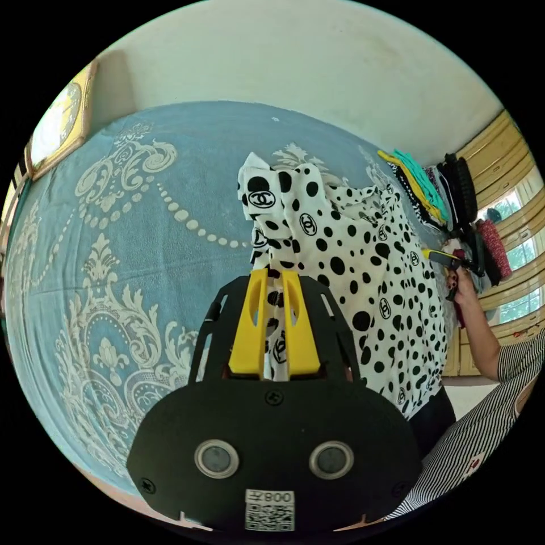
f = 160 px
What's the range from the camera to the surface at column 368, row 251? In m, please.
Roughly 0.334 m
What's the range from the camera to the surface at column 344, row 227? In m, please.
Roughly 0.323 m
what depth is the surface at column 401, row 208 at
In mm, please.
Roughly 448 mm
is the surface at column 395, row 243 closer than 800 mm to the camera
Yep
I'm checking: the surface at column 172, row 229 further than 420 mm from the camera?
Nope
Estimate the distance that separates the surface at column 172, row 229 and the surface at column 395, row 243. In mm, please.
Roughly 556 mm
